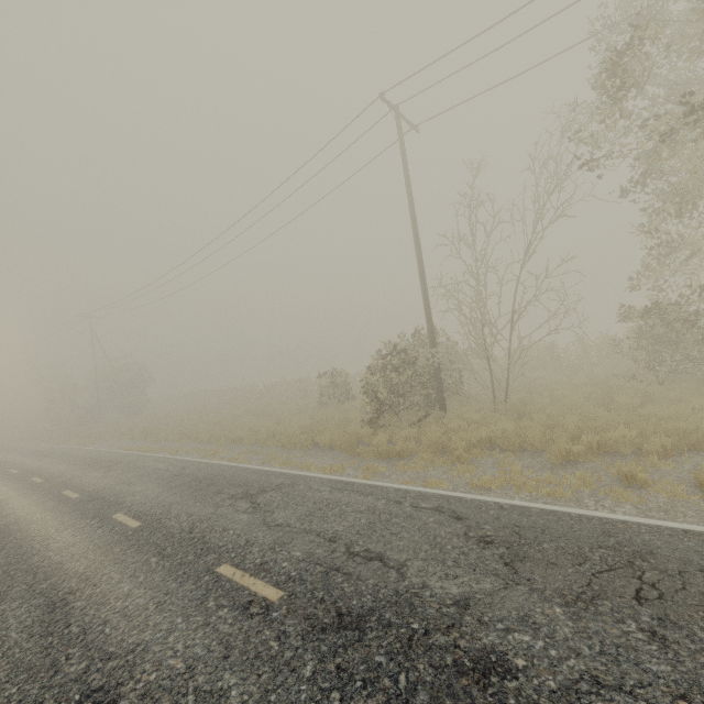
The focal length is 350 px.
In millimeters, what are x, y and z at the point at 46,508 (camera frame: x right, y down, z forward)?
(-8923, 4582, 10289)

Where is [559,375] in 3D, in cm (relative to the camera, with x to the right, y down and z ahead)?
(901, 103, 1530)

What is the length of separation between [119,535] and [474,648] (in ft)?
24.3

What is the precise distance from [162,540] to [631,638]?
7.26m

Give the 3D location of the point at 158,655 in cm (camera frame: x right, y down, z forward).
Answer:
(-218, 343, 398)

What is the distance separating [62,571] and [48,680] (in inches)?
119

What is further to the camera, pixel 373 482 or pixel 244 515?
pixel 373 482

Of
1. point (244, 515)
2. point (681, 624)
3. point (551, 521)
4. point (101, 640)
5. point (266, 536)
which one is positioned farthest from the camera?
point (244, 515)

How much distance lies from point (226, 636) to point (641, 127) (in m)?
12.5

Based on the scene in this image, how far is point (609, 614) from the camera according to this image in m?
3.45

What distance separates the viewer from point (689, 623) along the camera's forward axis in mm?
3223

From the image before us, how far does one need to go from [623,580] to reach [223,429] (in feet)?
57.1

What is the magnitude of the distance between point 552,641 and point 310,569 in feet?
10.0

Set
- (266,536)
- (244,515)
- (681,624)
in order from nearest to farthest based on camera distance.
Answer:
(681,624), (266,536), (244,515)

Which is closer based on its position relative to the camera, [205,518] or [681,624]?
[681,624]

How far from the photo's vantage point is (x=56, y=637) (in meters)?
4.63

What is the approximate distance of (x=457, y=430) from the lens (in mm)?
10875

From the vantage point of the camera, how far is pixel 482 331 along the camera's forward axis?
1301 centimetres

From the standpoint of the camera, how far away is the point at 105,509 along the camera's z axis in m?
9.21

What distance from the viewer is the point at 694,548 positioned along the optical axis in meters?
4.21

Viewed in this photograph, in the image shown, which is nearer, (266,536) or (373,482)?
(266,536)

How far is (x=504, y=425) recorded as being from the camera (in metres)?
9.31

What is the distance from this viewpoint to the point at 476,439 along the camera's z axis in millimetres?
9445
